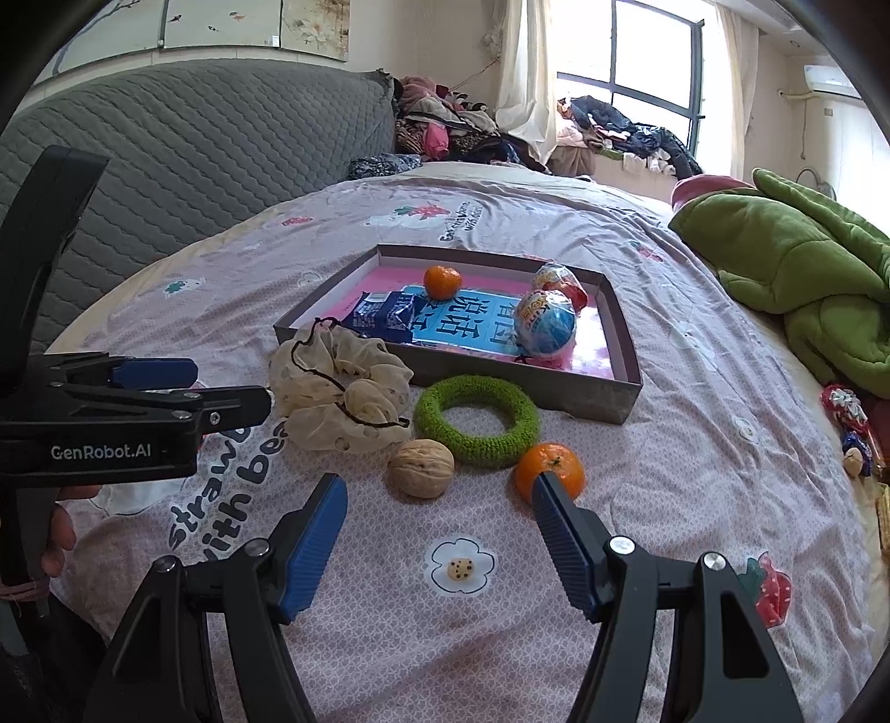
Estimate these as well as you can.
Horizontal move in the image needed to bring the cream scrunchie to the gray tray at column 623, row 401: right.
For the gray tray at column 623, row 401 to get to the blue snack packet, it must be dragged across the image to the left.
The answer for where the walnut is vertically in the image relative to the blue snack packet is down.
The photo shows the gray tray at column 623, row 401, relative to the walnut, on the right.
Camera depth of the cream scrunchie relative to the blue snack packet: closer.
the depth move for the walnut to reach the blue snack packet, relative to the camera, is farther
